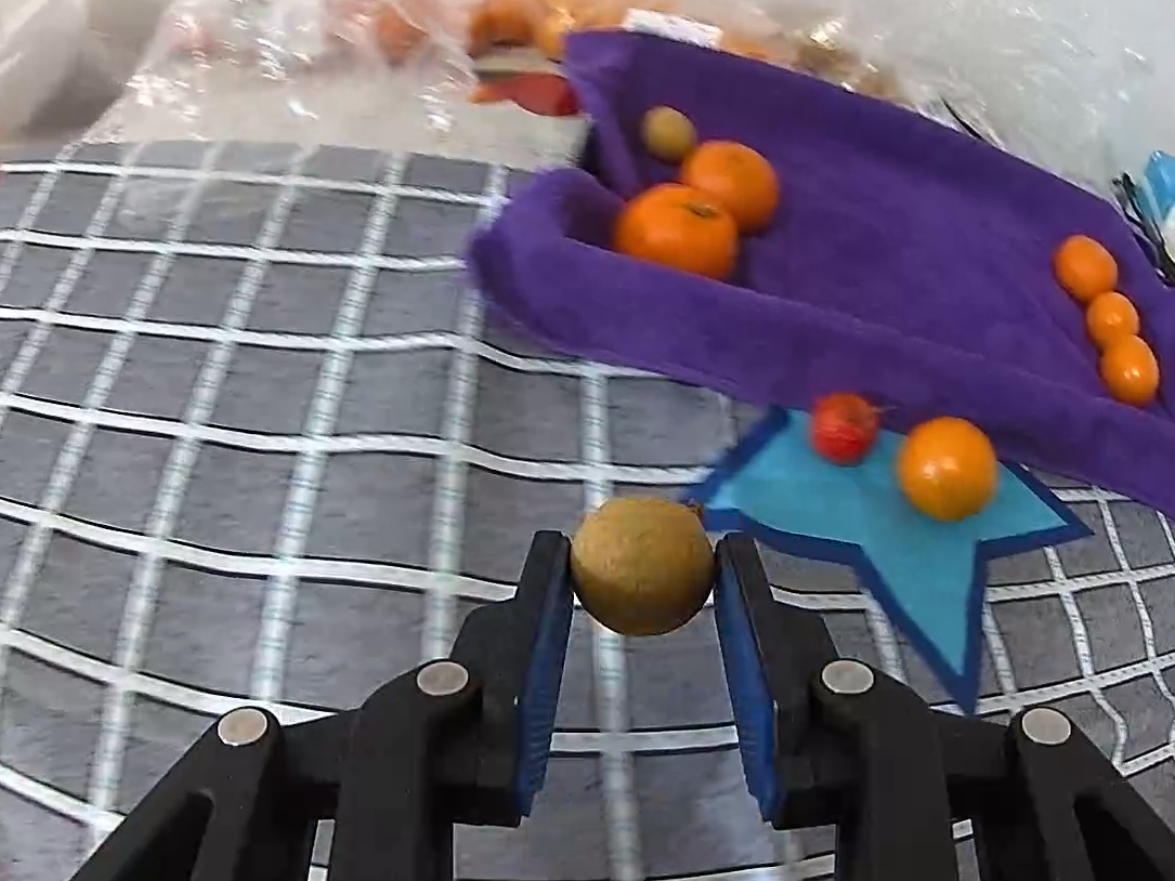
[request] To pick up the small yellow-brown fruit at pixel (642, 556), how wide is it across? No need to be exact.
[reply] 1in
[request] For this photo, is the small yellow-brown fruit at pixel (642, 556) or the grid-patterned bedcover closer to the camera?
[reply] the small yellow-brown fruit
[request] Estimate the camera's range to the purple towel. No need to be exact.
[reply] 11in
